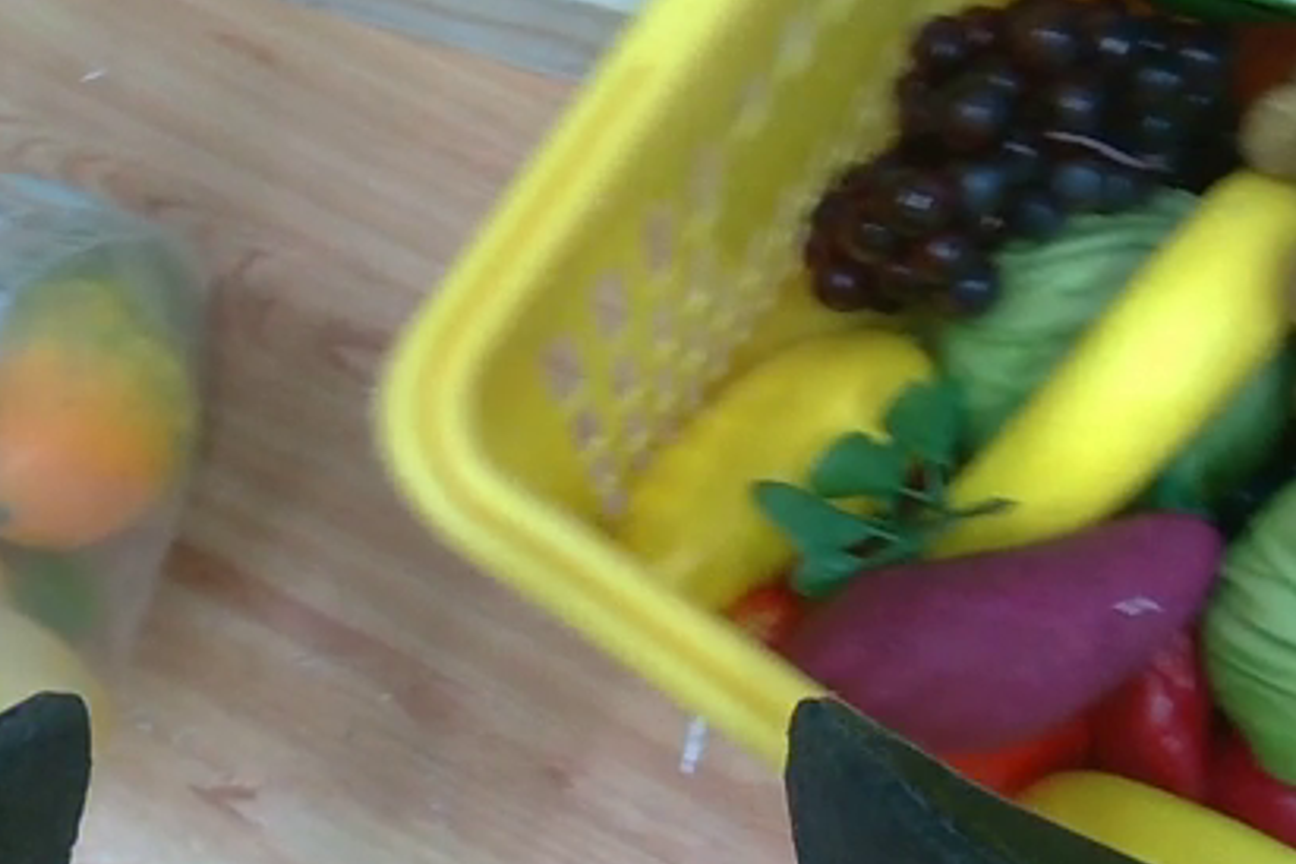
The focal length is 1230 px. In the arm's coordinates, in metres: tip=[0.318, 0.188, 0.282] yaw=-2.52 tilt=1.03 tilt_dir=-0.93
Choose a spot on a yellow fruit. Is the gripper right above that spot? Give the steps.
Yellow fruit: pixel (1149, 827)
Where the gripper would land: (490, 756)
Error right in the image ≈ 0.166 m
Error up in the image ≈ -0.019 m
Image right, in the arm's axes = (cos(yaw), sin(yaw)) = (cos(-2.52), sin(-2.52)) = (-0.813, -0.582)
Image up, in the arm's axes = (-sin(yaw), cos(yaw)) = (0.582, -0.813)
Move = error right × image right + error up × image up = 0.166 × (-0.813, -0.582) + (-0.019) × (0.582, -0.813) = (-0.146, -0.081) m
Goal = tip + move = (0.318, 0.188) + (-0.146, -0.081) = (0.172, 0.107) m
Distance to move = √((-0.146)² + (-0.081)²) = 0.167 m
Lined up (within 0.02 m)? 0.167 ≥ 0.02, so no
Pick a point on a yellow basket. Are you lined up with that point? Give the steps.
Yellow basket: pixel (632, 275)
Where the gripper would land: (490, 756)
Error right in the image ≈ 0.032 m
Error up in the image ≈ 0.087 m
Image right, in the arm's axes = (cos(yaw), sin(yaw)) = (cos(-2.52), sin(-2.52)) = (-0.813, -0.582)
Image up, in the arm's axes = (-sin(yaw), cos(yaw)) = (0.582, -0.813)
Move = error right × image right + error up × image up = 0.032 × (-0.813, -0.582) + 0.087 × (0.582, -0.813) = (0.025, -0.089) m
Goal = tip + move = (0.318, 0.188) + (0.025, -0.089) = (0.343, 0.099) m
Distance to move = √(0.025² + (-0.089)²) = 0.092 m
Lined up (within 0.02 m)? 0.092 ≥ 0.02, so no
